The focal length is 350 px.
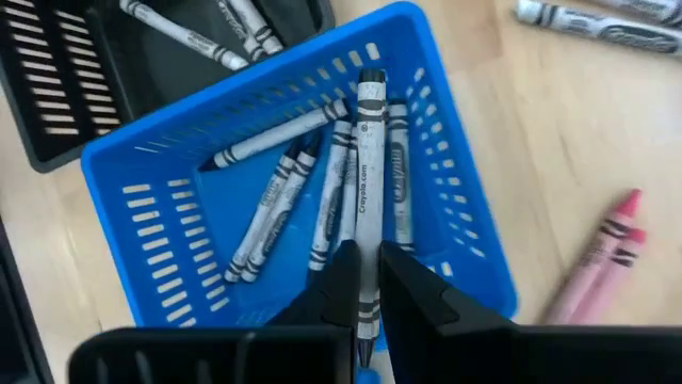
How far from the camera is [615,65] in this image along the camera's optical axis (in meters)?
0.148

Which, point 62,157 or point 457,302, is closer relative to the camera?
point 457,302

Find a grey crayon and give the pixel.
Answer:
(368, 192)

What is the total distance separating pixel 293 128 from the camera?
0.172 metres

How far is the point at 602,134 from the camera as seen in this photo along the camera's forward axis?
0.151m

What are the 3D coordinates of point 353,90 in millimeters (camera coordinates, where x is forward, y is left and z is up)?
(160, -6, 48)

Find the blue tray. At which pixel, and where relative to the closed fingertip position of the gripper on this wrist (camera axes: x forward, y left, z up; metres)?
(160,160), offset (0.063, 0.100, 0.035)

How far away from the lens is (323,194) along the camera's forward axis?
175 millimetres

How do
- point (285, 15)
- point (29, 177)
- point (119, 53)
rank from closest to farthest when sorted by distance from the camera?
point (285, 15)
point (119, 53)
point (29, 177)

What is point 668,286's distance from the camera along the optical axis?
0.492ft

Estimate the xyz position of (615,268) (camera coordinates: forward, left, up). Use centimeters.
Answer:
(14.8, -12.0, -3.2)

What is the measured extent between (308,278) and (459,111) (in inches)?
4.46

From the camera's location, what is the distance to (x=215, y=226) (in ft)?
0.646

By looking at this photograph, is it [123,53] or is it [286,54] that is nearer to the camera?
[286,54]

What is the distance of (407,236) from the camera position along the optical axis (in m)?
0.167

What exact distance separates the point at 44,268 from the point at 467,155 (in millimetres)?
278

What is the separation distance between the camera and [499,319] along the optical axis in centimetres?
6.1

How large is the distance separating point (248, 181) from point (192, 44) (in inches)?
3.16

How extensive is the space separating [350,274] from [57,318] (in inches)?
10.15
